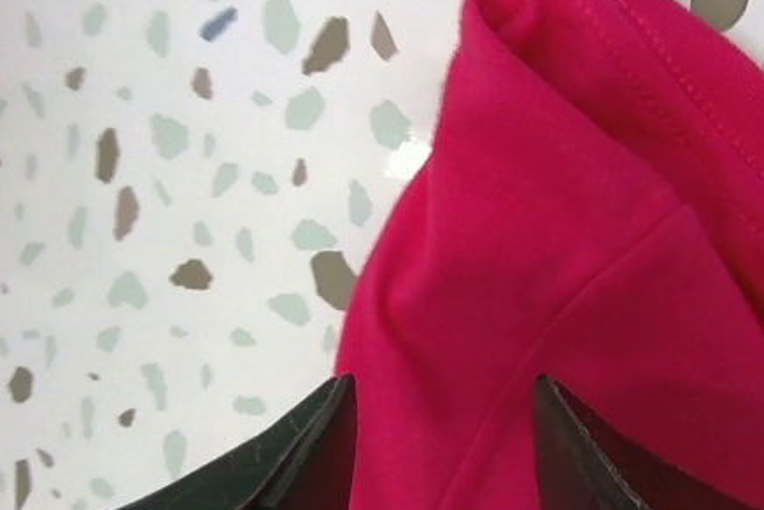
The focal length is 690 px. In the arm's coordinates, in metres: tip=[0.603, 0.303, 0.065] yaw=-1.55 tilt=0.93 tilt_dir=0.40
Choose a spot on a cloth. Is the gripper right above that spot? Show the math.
Cloth: at (631, 225)
Going straight down, the gripper lands at: (494, 374)
Gap right in the picture ≈ 0.035 m
Gap up in the picture ≈ 0.036 m
Picture right, in the arm's axes = (cos(yaw), sin(yaw)) = (cos(-1.55), sin(-1.55)) = (0.021, -1.000)
Picture up, in the arm's axes = (-sin(yaw), cos(yaw)) = (1.000, 0.021)
Move = gap right * picture right + gap up * picture up = 0.035 * (0.021, -1.000) + 0.036 * (1.000, 0.021) = (0.037, -0.034) m
New position = tip + move = (0.603, 0.303) + (0.037, -0.034) = (0.640, 0.269) m
Length of the move = sqrt(0.037^2 + (-0.034)^2) = 0.050 m
Lined up (within 0.02 m)? 0.050 >= 0.02, so no
